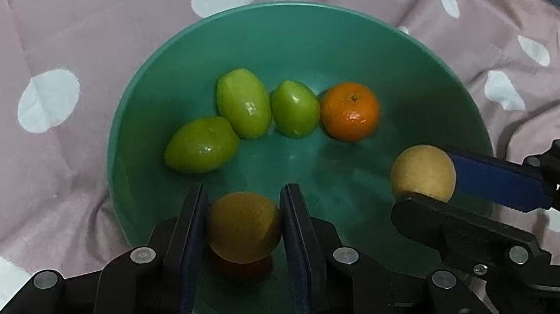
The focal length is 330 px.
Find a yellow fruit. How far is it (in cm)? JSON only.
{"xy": [422, 168], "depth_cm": 10.3}
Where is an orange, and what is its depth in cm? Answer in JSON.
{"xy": [350, 106], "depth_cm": 21.7}
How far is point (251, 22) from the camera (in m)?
0.219
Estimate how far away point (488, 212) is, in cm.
12.1
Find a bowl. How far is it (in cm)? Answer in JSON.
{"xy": [317, 45], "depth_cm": 23.5}
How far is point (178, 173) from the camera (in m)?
0.207
